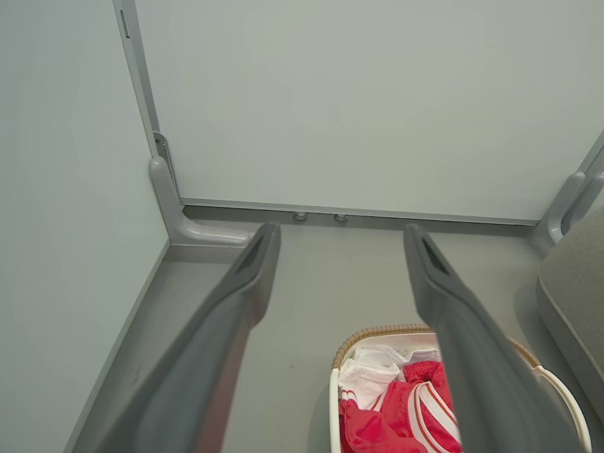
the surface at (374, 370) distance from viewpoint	42.8 cm
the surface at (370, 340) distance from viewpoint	43.1 cm
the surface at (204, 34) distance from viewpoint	51.8 cm
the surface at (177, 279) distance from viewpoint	67.3 cm
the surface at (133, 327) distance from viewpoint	59.0 cm
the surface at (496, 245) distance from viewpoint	80.3 cm
